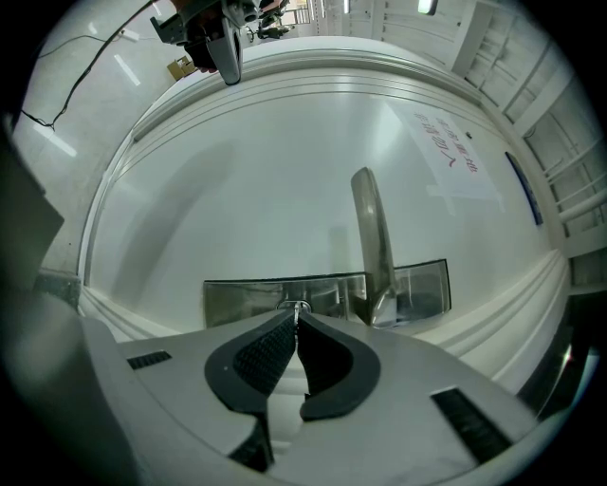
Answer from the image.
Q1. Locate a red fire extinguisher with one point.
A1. This image doesn't seem to have a red fire extinguisher in it.

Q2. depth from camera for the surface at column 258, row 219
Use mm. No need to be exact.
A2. 191 mm

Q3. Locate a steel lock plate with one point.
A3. column 237, row 300

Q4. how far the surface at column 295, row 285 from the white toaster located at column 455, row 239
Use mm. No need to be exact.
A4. I can't find the white toaster in this picture.

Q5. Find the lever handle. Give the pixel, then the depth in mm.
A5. column 373, row 237, 104 mm

